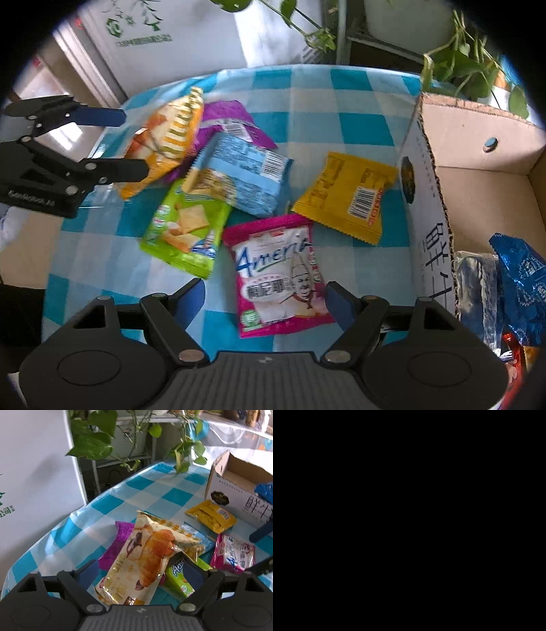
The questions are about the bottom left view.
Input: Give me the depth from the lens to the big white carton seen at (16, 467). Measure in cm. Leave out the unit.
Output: 20.8
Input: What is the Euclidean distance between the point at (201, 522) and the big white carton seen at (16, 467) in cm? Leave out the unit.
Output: 34.9
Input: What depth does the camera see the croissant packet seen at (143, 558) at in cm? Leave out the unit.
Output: 15.2
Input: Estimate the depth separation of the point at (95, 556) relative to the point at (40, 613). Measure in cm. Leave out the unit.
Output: 19.0
